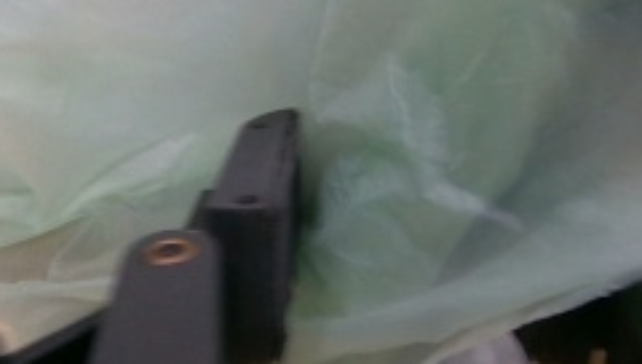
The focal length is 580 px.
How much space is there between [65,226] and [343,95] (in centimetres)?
7.5

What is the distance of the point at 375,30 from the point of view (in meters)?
0.091

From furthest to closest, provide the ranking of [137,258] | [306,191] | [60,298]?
[60,298]
[306,191]
[137,258]

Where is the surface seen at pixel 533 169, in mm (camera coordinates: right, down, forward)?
(30, -2, 80)

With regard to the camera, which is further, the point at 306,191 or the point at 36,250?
the point at 36,250

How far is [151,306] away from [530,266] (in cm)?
4.9

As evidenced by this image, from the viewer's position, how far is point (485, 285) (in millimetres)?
81

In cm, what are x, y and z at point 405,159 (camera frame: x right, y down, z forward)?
(1.3, -0.4, 8.9)

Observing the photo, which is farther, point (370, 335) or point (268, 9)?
point (268, 9)

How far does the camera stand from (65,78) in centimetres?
12.8

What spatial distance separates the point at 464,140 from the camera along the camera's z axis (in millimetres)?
84

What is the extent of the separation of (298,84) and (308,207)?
2.9 centimetres

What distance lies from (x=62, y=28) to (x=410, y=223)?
88 millimetres

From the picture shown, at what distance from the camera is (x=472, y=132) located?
0.083 meters

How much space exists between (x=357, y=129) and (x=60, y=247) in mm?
78

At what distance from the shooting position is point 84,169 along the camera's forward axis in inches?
5.17

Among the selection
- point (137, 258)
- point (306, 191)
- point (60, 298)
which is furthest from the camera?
point (60, 298)

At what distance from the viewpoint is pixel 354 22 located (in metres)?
0.092

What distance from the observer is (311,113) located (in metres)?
0.105

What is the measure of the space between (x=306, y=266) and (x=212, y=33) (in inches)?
2.13

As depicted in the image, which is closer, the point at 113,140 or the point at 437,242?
the point at 437,242

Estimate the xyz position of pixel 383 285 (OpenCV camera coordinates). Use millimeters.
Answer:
(10, 16, 90)

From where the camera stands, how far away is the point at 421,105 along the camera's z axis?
88 millimetres
